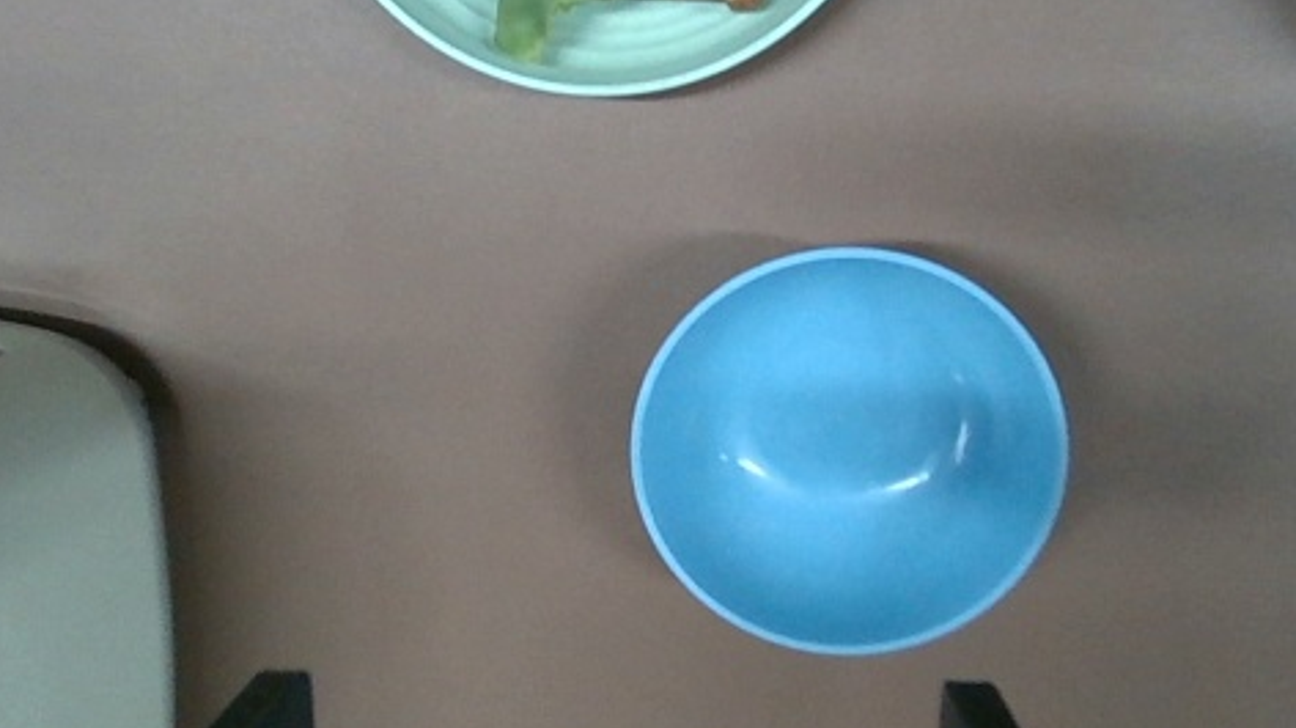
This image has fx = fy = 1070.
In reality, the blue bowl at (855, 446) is 13.6 cm wide.
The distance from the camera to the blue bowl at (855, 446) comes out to 37.9 cm.
